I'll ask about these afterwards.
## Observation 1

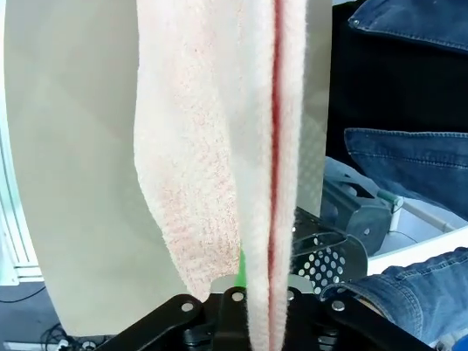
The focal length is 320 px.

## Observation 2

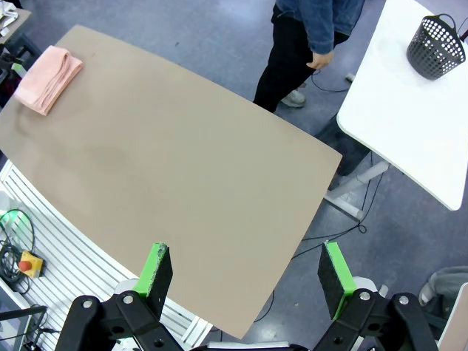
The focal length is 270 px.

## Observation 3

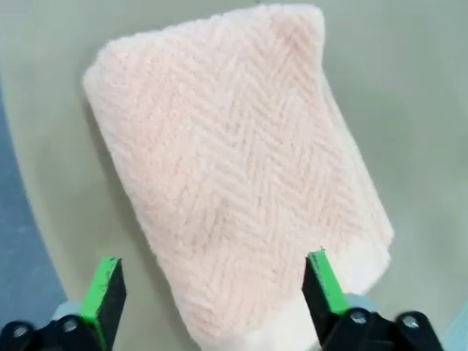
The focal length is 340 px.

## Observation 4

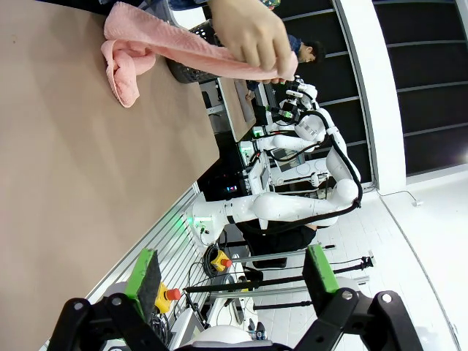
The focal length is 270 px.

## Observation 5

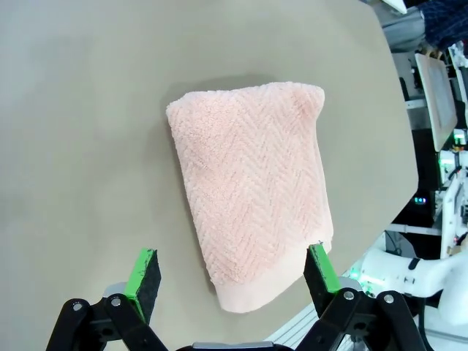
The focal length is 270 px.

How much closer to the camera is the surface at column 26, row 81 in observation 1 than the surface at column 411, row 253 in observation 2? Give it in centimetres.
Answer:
113.3
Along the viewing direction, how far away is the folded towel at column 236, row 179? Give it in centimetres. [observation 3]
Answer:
21.6
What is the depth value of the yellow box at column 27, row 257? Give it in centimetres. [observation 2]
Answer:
70.0
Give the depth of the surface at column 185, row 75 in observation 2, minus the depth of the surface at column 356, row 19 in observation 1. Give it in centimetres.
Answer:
35.7
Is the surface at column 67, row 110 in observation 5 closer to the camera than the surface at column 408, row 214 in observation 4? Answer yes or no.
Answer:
Yes.
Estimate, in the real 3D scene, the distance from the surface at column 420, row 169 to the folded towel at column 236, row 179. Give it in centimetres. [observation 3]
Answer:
31.9
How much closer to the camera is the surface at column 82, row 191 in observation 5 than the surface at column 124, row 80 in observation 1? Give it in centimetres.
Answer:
24.5
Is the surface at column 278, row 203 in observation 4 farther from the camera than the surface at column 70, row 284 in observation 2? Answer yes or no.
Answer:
Yes.
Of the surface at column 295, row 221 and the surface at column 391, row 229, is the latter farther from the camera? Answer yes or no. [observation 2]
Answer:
Yes.
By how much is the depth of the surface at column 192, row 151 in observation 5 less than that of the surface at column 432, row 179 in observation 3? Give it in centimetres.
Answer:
17.4
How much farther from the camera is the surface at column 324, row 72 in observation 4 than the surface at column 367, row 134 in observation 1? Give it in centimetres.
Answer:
383.7
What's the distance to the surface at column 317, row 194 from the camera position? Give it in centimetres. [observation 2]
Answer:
72.9
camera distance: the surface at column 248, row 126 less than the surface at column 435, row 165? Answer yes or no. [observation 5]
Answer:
Yes.
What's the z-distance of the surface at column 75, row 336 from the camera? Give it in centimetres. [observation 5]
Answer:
7.5
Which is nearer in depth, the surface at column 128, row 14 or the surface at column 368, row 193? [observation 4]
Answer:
surface at column 128, row 14
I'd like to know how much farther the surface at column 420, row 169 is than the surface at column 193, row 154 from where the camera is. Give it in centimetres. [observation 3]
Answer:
20.7
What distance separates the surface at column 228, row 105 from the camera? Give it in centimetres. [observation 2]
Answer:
79.6
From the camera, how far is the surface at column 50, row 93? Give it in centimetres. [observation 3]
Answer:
22.6
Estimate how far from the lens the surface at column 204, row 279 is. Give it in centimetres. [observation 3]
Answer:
20.3
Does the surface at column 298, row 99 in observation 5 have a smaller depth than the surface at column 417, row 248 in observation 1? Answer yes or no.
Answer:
Yes.
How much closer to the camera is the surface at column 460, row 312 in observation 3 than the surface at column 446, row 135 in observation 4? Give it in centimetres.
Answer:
334.3
